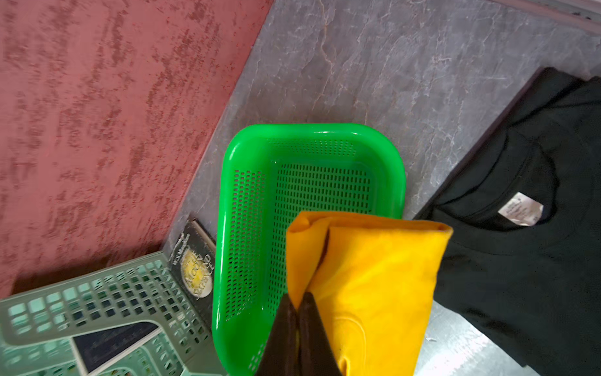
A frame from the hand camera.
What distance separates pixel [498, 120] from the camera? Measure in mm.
about 281 mm
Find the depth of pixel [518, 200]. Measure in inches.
about 10.5 in
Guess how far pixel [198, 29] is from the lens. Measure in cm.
about 36.9 cm
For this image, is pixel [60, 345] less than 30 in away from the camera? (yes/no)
yes
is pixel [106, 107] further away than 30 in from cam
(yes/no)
no
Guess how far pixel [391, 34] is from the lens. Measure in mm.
about 330 mm
